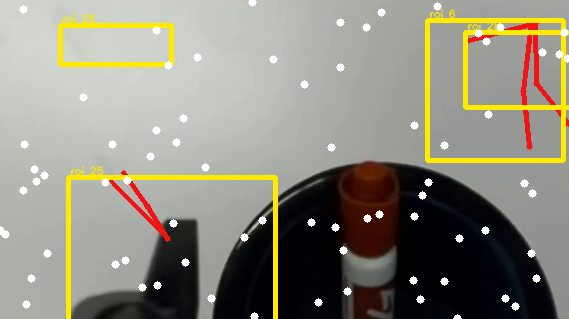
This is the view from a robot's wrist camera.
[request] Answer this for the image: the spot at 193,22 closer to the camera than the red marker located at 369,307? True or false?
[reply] false
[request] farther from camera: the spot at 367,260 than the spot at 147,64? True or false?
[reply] false
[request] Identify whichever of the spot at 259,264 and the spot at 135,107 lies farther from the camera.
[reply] the spot at 135,107
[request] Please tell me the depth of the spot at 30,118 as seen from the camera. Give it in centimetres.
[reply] ~32.6 centimeters
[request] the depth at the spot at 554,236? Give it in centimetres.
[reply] ~32.5 centimeters
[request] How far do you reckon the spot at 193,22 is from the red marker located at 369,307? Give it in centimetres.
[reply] ~16.1 centimeters
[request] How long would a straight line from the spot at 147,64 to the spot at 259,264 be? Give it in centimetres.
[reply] ~13.6 centimeters
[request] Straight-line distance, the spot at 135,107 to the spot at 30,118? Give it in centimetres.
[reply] ~4.7 centimeters
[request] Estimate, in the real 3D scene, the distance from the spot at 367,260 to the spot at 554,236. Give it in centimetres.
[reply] ~12.8 centimeters
